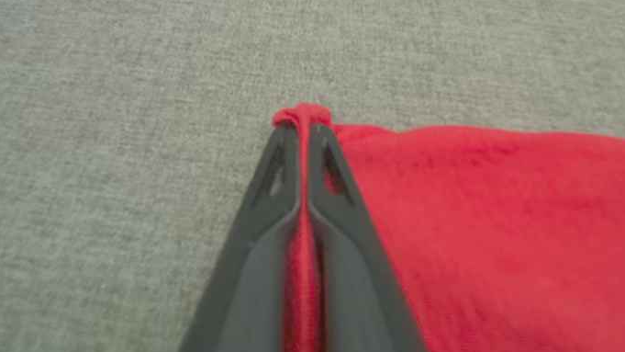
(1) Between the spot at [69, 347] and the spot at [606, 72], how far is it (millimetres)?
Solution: 149
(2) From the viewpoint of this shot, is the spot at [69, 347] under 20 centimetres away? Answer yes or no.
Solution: yes
